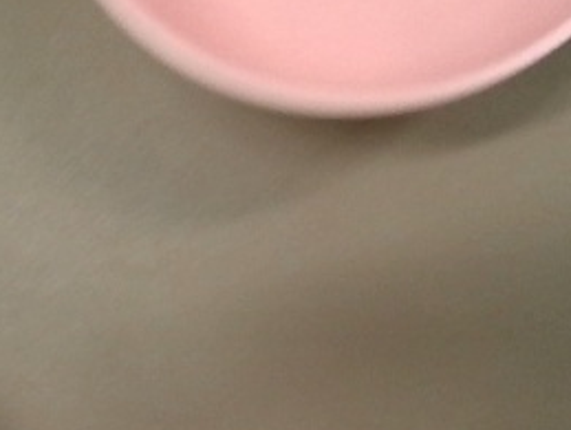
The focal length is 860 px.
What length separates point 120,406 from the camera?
0.745ft

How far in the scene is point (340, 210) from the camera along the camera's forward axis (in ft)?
0.756

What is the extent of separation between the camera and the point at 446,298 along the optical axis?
22.9 centimetres

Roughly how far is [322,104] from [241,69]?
20 millimetres

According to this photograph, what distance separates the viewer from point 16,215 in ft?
0.754

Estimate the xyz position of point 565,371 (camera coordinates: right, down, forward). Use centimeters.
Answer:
(7.2, 4.1, 22.8)

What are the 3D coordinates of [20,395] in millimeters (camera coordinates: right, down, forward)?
(-73, 50, 227)

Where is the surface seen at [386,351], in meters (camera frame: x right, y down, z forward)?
(0.026, 0.036, 0.228)

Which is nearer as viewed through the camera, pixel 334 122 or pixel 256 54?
pixel 256 54

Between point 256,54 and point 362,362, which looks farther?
point 362,362

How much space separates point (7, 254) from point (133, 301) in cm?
3.8

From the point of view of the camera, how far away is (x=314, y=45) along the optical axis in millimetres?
215

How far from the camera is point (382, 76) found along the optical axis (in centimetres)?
20.2

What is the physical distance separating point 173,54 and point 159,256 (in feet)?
0.210

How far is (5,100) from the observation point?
23.1cm

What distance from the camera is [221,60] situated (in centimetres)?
18.8

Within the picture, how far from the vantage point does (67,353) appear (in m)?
0.228

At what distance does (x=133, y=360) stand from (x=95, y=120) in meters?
0.066

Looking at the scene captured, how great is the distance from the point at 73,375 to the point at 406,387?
90 millimetres

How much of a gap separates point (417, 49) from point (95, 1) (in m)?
0.088

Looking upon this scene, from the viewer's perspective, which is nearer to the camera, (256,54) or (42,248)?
(256,54)
